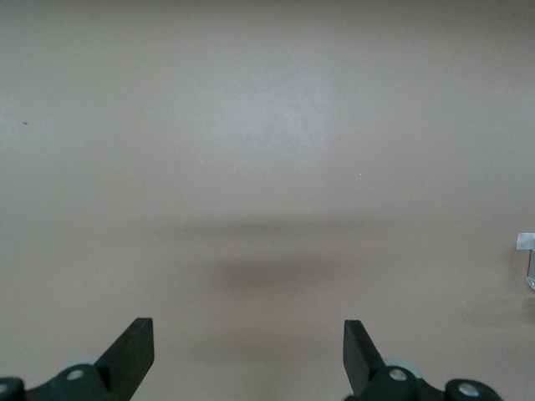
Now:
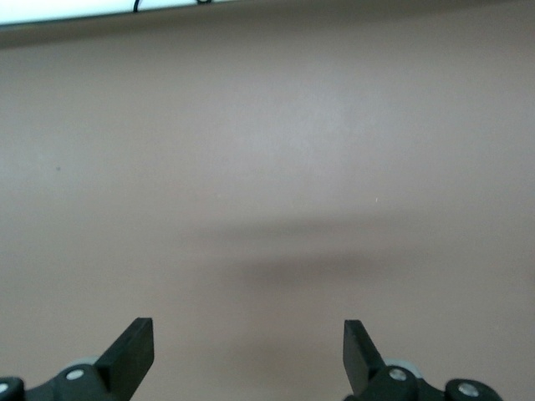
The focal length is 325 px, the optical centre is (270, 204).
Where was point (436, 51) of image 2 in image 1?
[427, 28]
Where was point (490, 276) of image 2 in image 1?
[461, 251]
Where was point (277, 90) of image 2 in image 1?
[267, 55]
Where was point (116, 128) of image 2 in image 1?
[93, 82]
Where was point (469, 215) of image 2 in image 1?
[446, 192]
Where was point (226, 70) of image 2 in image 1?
[216, 29]
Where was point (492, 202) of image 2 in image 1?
[468, 181]
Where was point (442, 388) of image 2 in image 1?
on the gripper
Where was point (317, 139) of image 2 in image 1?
[305, 108]
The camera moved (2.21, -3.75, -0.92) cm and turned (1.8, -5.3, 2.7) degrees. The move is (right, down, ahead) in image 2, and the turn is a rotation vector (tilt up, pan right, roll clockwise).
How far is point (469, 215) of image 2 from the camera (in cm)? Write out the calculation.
Same point in image 1: (446, 192)
Lens distortion: small
With the camera's turn undone = (446, 192) rotated by (-1.8, 5.3, -2.7) degrees = (486, 192)
Shift in y = 192 − 215 = -23 px
Pixels from centre = 192 − 204 = -12 px
Depth = (focal length × move down − pixels from centre × move ahead) ÷ shift = (325 × (-3.75) − (-12) × (-0.92)) ÷ (-23) = (-1218.75 − 11.04) ÷ (-23) = -1229.79 ÷ (-23) = 53.5 cm
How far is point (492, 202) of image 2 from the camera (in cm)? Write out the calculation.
Same point in image 1: (468, 181)
Lens distortion: small
With the camera's turn undone = (468, 181) rotated by (-1.8, 5.3, -2.7) degrees = (510, 179)
Shift in y = 179 − 202 = -23 px
Pixels from centre = 179 − 204 = -25 px
Depth = (focal length × move down − pixels from centre × move ahead) ÷ shift = (325 × (-3.75) − (-25) × (-0.92)) ÷ (-23) = (-1218.75 − 23) ÷ (-23) = -1241.75 ÷ (-23) = 54.0 cm
